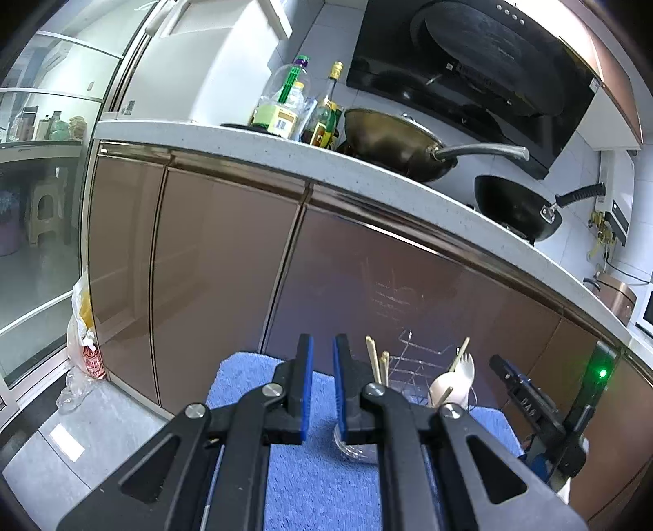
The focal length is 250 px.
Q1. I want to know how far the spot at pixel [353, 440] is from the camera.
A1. 6.8 cm.

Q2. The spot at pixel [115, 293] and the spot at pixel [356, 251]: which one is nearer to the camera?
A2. The spot at pixel [356, 251].

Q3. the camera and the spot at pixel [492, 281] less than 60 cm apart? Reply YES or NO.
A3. YES.

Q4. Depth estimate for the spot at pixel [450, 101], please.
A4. 64.2 cm.

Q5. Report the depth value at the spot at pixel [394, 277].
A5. 35.9 cm.

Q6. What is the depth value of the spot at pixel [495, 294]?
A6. 34.6 cm.

